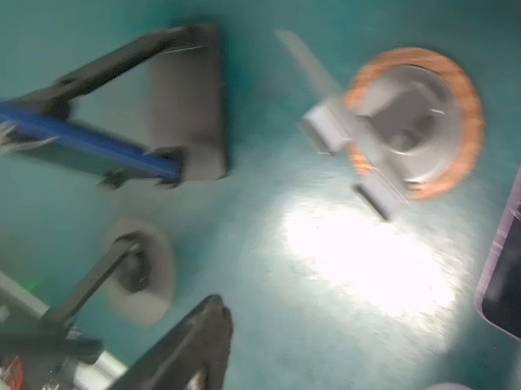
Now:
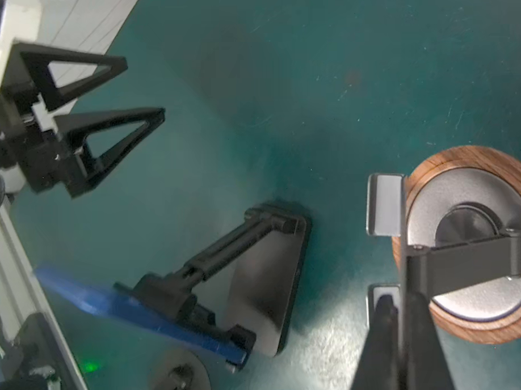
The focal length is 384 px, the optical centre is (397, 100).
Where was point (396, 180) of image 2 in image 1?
moved
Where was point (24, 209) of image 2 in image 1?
out of view
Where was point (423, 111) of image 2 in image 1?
out of view
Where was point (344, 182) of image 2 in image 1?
out of view
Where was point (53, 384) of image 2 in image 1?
out of view
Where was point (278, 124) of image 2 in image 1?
out of view
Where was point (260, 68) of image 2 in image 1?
out of view
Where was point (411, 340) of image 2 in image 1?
on the gripper
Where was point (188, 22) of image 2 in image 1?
out of view
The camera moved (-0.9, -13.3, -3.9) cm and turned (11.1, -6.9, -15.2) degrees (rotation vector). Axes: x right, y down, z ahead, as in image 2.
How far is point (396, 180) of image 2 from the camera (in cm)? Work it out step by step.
In image 1: it moved, so can't triangulate
Depth ≈ 11.1 cm
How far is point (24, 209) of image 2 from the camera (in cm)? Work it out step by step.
In image 1: out of view, so can't triangulate
Depth ≈ 55.7 cm
